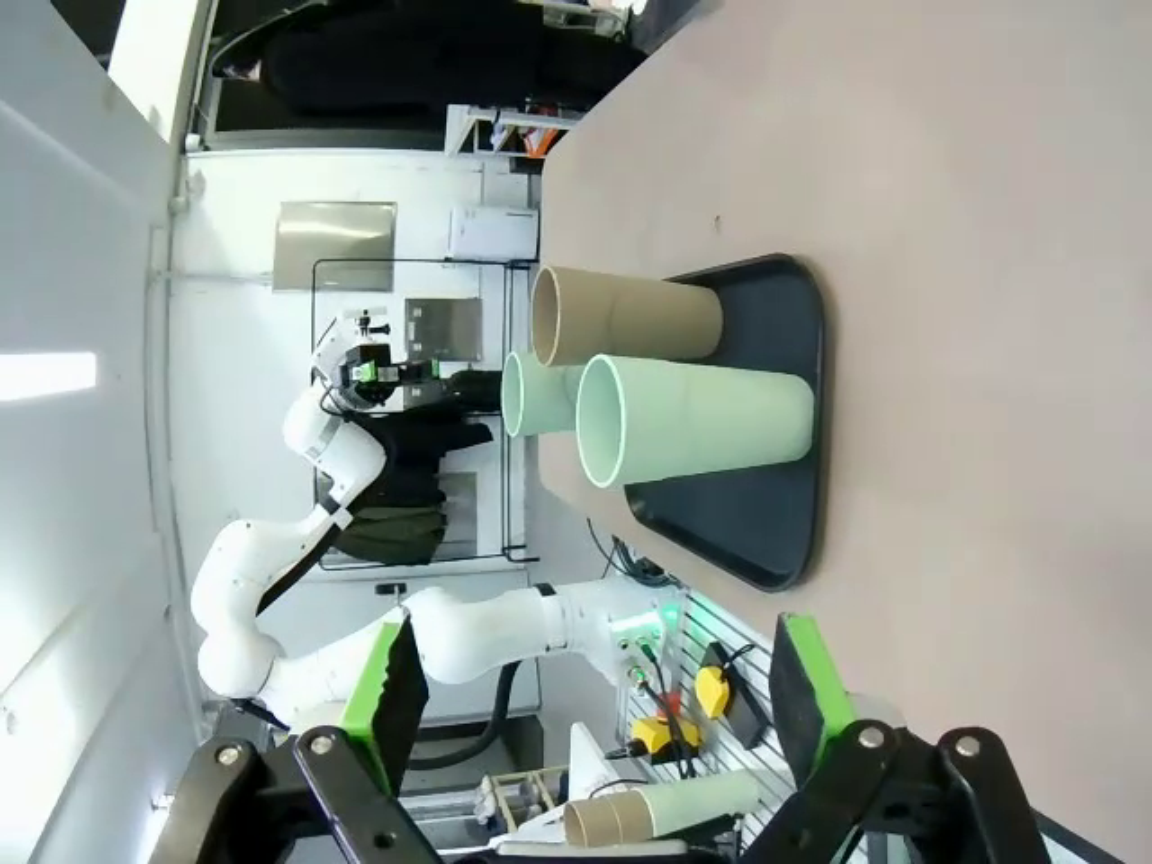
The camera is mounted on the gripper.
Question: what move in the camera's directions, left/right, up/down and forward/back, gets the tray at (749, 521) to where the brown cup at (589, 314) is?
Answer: Left by 136 millimeters, up by 168 millimeters and back by 25 millimeters.

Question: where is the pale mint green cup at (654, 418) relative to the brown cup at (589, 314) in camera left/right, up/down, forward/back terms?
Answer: Right by 38 millimeters, down by 90 millimeters and back by 118 millimeters.

